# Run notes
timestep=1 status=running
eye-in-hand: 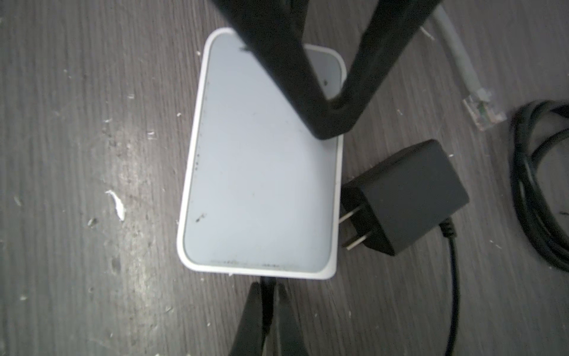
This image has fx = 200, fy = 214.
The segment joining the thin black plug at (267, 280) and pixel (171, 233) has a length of 5 cm.
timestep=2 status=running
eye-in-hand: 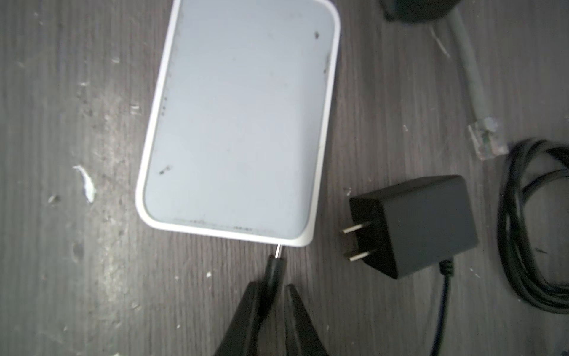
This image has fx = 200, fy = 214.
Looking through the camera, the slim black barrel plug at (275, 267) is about 10 cm away.
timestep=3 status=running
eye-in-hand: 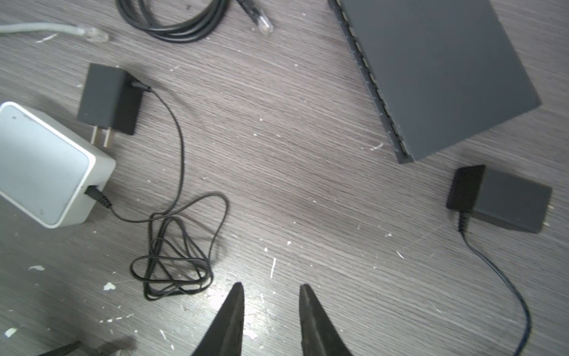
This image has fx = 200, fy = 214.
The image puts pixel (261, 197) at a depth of 18 cm.
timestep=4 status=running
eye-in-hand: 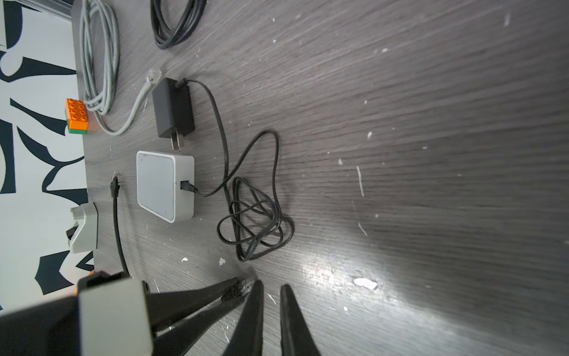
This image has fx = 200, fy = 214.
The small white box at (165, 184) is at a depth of 22 cm.
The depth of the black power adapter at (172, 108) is 20 cm.
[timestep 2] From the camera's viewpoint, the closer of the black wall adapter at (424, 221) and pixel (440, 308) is the black wall adapter at (424, 221).
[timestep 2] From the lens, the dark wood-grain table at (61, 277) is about 9 cm away.
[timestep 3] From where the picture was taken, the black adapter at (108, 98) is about 17 cm away.
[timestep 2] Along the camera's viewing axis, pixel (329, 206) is 11 cm out.
